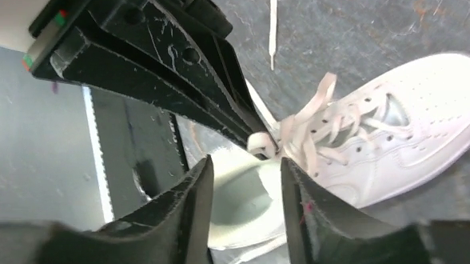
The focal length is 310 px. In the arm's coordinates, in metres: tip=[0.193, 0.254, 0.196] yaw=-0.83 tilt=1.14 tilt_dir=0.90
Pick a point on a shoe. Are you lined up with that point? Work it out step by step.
Shoe: pixel (372, 144)
Going straight down, the gripper lands at: (307, 185)
Gap right in the picture ~ 0.062 m
Gap up in the picture ~ 0.025 m
Picture right, in the arm's axes = (cos(yaw), sin(yaw)) = (cos(-0.83), sin(-0.83)) = (0.675, -0.738)
Picture up, in the arm's axes = (-sin(yaw), cos(yaw)) = (0.738, 0.675)
Move = gap right * picture right + gap up * picture up = 0.062 * (0.675, -0.738) + 0.025 * (0.738, 0.675) = (0.060, -0.029) m
New position = tip + move = (0.193, 0.254) + (0.060, -0.029) = (0.253, 0.225) m
Distance to move = sqrt(0.060**2 + (-0.029)**2) = 0.067 m
Lined up (within 0.02 m)? 0.067 >= 0.02, so no
